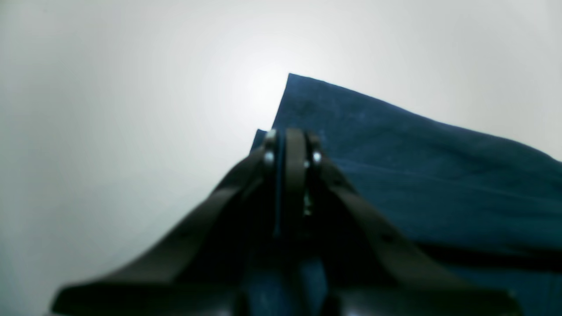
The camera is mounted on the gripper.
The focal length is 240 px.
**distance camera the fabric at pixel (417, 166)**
173 millimeters.

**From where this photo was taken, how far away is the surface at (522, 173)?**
It's about 174 millimeters away.

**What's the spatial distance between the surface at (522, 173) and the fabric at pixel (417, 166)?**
That's roughly 79 millimeters.

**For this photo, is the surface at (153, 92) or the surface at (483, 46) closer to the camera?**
The surface at (153, 92), I think.

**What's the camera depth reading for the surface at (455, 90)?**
Somewhere near 185 millimeters.

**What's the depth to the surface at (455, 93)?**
184 millimeters.

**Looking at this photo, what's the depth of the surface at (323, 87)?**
173 millimeters.

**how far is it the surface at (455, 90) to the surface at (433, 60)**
approx 30 millimeters

